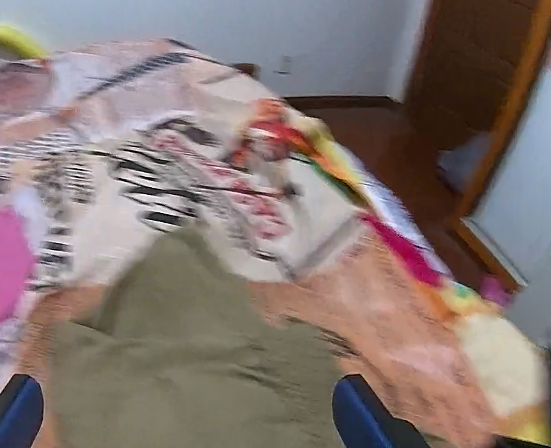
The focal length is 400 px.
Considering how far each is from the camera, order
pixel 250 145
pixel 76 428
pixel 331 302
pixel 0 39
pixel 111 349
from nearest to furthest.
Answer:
pixel 76 428
pixel 111 349
pixel 331 302
pixel 250 145
pixel 0 39

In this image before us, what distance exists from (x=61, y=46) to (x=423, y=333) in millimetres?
1459

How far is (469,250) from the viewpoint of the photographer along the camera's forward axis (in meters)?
1.47

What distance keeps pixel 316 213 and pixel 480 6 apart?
1.97m

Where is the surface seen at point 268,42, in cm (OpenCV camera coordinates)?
(0.2, -84.5, 172.5)

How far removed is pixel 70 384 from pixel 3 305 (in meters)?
0.15

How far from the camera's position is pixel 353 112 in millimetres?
2232

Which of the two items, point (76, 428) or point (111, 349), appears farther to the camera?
point (111, 349)

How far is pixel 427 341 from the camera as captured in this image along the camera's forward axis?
0.38 meters

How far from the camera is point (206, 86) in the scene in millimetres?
625

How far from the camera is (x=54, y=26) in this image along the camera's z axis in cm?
114.7

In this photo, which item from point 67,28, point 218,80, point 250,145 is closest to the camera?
point 250,145

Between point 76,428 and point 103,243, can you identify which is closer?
point 76,428

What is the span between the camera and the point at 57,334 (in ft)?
0.85

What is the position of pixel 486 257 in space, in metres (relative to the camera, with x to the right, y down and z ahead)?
(0.820, 0.102, 1.373)

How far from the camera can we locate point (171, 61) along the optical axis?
64.2 cm

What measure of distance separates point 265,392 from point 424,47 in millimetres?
2316

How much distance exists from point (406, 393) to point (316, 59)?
1.91 meters

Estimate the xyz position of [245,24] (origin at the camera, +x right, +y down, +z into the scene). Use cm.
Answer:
(-9.2, -87.9, 159.5)

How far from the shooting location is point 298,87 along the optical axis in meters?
1.99

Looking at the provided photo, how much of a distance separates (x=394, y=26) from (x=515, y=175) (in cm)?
127.3

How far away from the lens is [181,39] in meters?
1.49

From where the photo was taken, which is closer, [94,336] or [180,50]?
[94,336]
